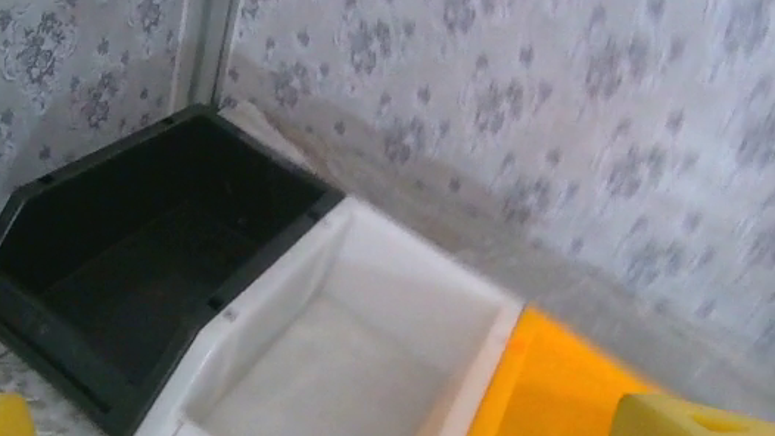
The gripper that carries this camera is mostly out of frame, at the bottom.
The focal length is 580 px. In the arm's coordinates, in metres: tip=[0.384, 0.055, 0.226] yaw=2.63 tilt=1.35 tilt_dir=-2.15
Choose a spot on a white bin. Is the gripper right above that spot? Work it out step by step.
White bin: at (335, 402)
Going straight down, the gripper lands: below the picture
Offset right in the picture ≈ 0.070 m
Offset up in the picture ≈ 0.143 m
Picture right, in the arm's axes = (cos(yaw), sin(yaw)) = (cos(2.63), sin(2.63)) = (-0.872, 0.490)
Picture up, in the arm's axes = (-sin(yaw), cos(yaw)) = (-0.490, -0.872)
Move = offset right * picture right + offset up * picture up = 0.070 * (-0.872, 0.490) + 0.143 * (-0.490, -0.872) = (-0.131, -0.090) m
New position = tip + move = (0.384, 0.055) + (-0.131, -0.090) = (0.253, -0.035) m
Distance to move = sqrt((-0.131)^2 + (-0.090)^2) = 0.159 m
Lined up (within 0.02 m)? 0.159 >= 0.02, so no
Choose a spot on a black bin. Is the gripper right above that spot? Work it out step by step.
Black bin: at (130, 255)
Going straight down, the gripper lands: below the picture
Offset right in the picture ≈ -0.070 m
Offset up in the picture ≈ 0.222 m
Picture right, in the arm's axes = (cos(yaw), sin(yaw)) = (cos(2.63), sin(2.63)) = (-0.872, 0.490)
Picture up, in the arm's axes = (-sin(yaw), cos(yaw)) = (-0.490, -0.872)
Move = offset right * picture right + offset up * picture up = -0.070 * (-0.872, 0.490) + 0.222 * (-0.490, -0.872) = (-0.048, -0.228) m
New position = tip + move = (0.384, 0.055) + (-0.048, -0.228) = (0.336, -0.173) m
Distance to move = sqrt((-0.048)^2 + (-0.228)^2) = 0.233 m
Lined up (within 0.02 m)? 0.233 >= 0.02, so no
